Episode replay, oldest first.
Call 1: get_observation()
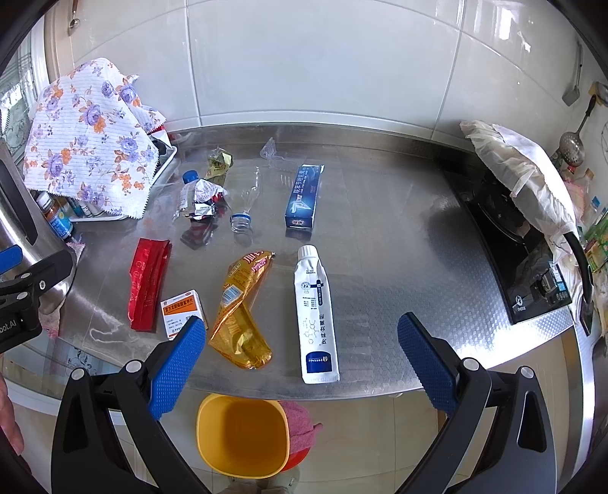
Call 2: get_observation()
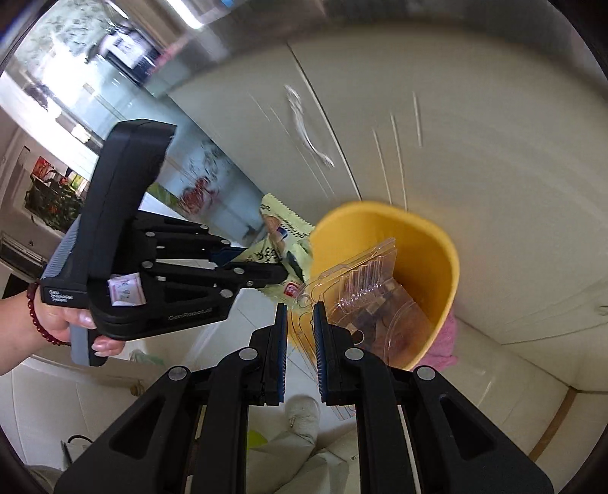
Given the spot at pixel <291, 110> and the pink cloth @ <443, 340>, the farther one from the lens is the pink cloth @ <443, 340>.
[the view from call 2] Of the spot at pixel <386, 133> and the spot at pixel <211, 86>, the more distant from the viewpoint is the spot at pixel <211, 86>.
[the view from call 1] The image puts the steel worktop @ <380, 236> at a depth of 347 mm.
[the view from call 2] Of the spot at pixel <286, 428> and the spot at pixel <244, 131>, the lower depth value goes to the spot at pixel <244, 131>.
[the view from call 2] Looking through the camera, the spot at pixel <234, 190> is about 783 mm away.
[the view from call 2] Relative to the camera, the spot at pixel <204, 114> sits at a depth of 408 mm.
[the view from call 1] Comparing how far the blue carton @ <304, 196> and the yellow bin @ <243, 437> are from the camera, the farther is the yellow bin.
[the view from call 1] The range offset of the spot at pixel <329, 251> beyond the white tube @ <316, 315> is 68 mm.
